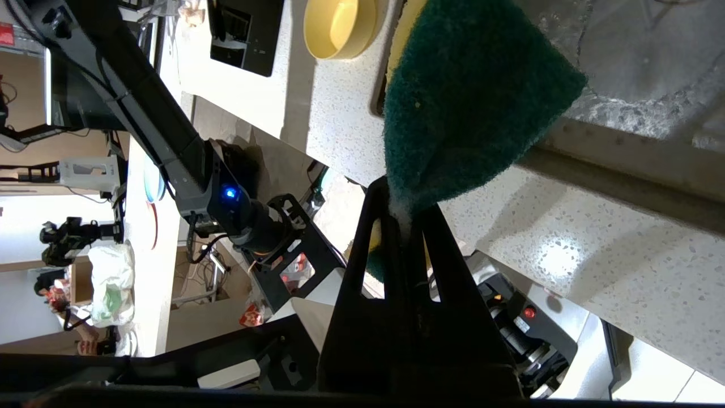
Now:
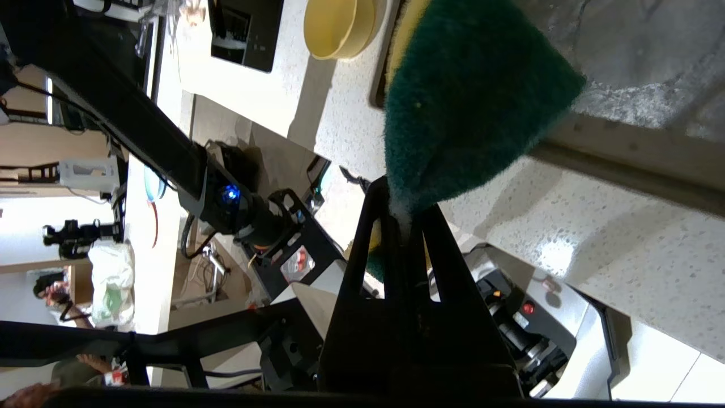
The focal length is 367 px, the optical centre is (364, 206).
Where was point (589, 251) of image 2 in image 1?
[594, 270]
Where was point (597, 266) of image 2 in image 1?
[602, 285]
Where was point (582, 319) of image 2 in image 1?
[584, 324]
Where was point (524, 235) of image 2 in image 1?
[528, 250]
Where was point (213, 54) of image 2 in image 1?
[212, 56]
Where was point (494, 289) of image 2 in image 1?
[495, 293]
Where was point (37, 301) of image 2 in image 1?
[38, 298]
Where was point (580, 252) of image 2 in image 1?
[585, 270]
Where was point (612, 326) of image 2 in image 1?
[614, 332]
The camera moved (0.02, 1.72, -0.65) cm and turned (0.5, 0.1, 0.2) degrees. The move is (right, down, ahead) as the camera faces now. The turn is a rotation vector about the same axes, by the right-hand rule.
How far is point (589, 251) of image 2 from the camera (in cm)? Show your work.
Same point in image 1: (594, 270)
Lens distortion: small
With the camera's turn undone = (594, 270) rotated by (-0.5, -0.1, -0.2) degrees = (594, 272)
Parallax in y = 272 − 251 = 21 px
Pixels from centre = 272 − 206 = 66 px
Depth = (focal length × move down − pixels from centre × move ahead) ÷ parallax = (367 × 1.72 − 66 × (-0.65)) ÷ 21 = (631.24 − (-42.9)) ÷ 21 = 674.14 ÷ 21 = 32.1 cm
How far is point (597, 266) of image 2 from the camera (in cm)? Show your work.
Same point in image 1: (602, 285)
Lens distortion: small
With the camera's turn undone = (602, 285) rotated by (-0.5, -0.1, -0.2) degrees = (602, 287)
Parallax in y = 287 − 266 = 21 px
Pixels from centre = 287 − 206 = 81 px
Depth = (focal length × move down − pixels from centre × move ahead) ÷ parallax = (367 × 1.72 − 81 × (-0.65)) ÷ 21 = (631.24 − (-52.65)) ÷ 21 = 683.89 ÷ 21 = 32.6 cm
